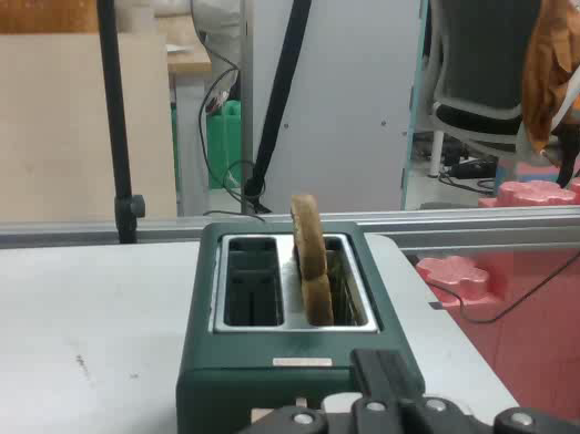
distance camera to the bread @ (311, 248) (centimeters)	36.6
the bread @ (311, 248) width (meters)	0.015
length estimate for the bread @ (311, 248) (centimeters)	7.5
